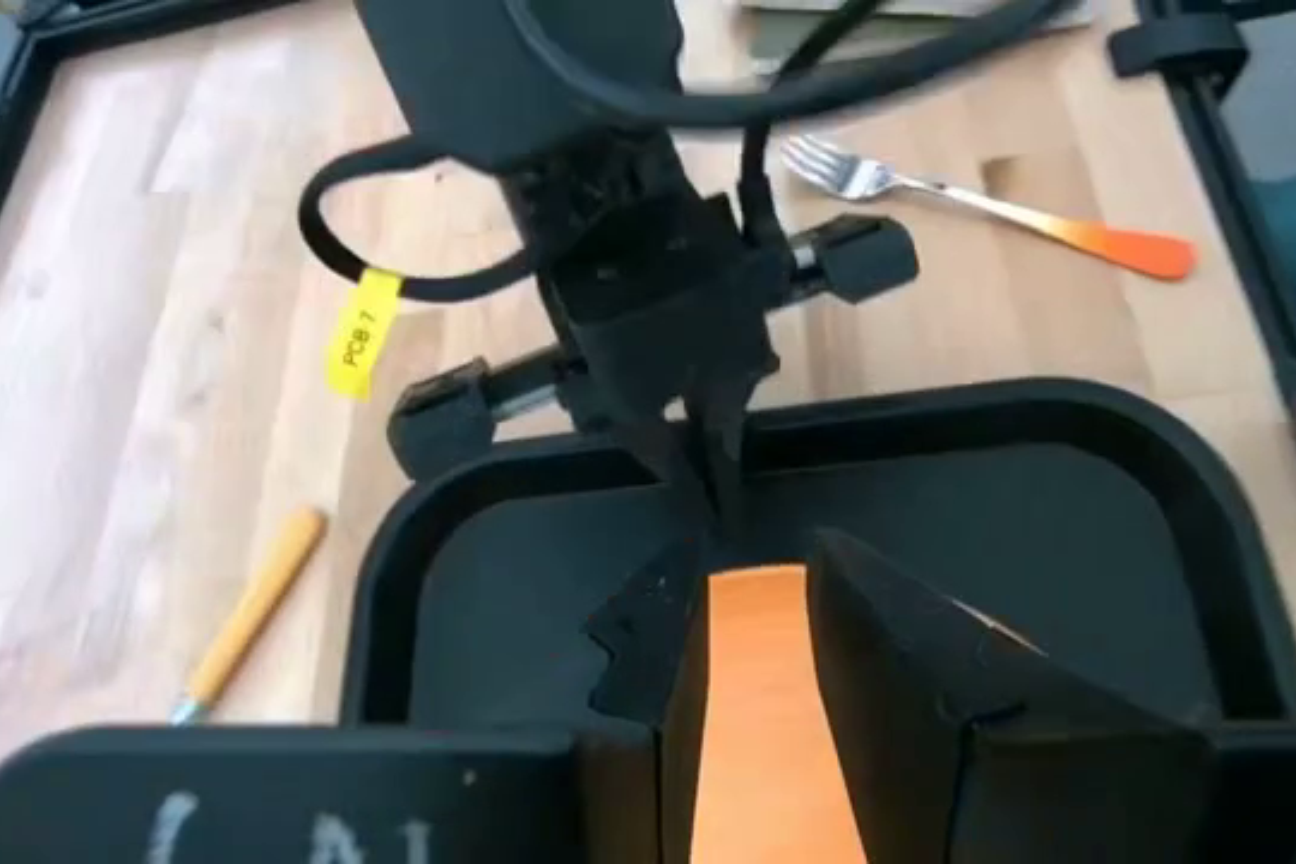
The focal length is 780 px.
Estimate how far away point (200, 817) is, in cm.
3.6
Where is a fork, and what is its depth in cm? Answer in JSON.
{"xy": [858, 178], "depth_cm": 38.8}
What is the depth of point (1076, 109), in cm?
38.1
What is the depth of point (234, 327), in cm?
44.3
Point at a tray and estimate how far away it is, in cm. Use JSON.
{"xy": [1028, 488], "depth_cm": 31.2}
